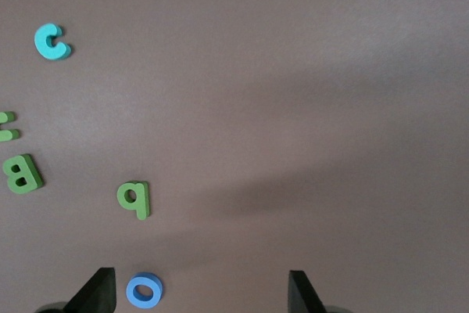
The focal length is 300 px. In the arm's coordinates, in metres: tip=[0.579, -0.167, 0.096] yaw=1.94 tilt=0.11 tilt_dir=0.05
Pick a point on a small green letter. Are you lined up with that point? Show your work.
Small green letter: at (25, 179)
Spot straight below the gripper: (213, 220)
Offset right in the image ≈ -0.162 m
Offset up in the image ≈ 0.039 m
Image right, in the arm's axes = (cos(yaw), sin(yaw)) = (cos(1.94), sin(1.94)) = (-0.361, 0.933)
Image up, in the arm's axes = (-sin(yaw), cos(yaw)) = (-0.933, -0.361)
Move = offset right × image right + offset up × image up = -0.162 × (-0.361, 0.933) + 0.039 × (-0.933, -0.361) = (0.022, -0.165) m
Goal = tip + move = (0.579, -0.167) + (0.022, -0.165) = (0.601, -0.332) m
Distance to move = √(0.022² + (-0.165)²) = 0.166 m
Lined up (within 0.02 m)? 0.166 ≥ 0.02, so no
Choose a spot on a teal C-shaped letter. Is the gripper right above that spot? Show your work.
Teal C-shaped letter: at (48, 32)
Spot straight below the gripper: (213, 220)
Offset right in the image ≈ -0.120 m
Offset up in the image ≈ 0.155 m
Image right, in the arm's axes = (cos(yaw), sin(yaw)) = (cos(1.94), sin(1.94)) = (-0.361, 0.933)
Image up, in the arm's axes = (-sin(yaw), cos(yaw)) = (-0.933, -0.361)
Move = offset right × image right + offset up × image up = -0.120 × (-0.361, 0.933) + 0.155 × (-0.933, -0.361) = (-0.101, -0.168) m
Goal = tip + move = (0.579, -0.167) + (-0.101, -0.168) = (0.478, -0.335) m
Distance to move = √((-0.101)² + (-0.168)²) = 0.196 m
Lined up (within 0.02 m)? 0.196 ≥ 0.02, so no
